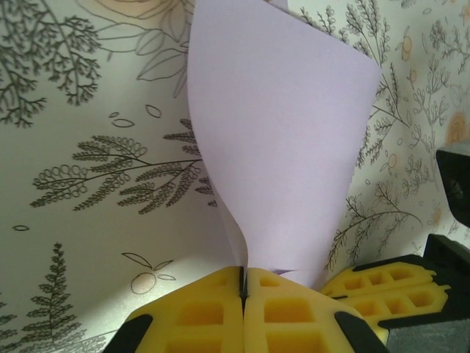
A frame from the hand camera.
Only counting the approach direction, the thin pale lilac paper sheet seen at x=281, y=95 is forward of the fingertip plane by 51 mm.
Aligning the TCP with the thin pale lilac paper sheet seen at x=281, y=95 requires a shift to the right.
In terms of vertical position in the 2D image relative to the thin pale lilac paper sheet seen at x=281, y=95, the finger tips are further down.
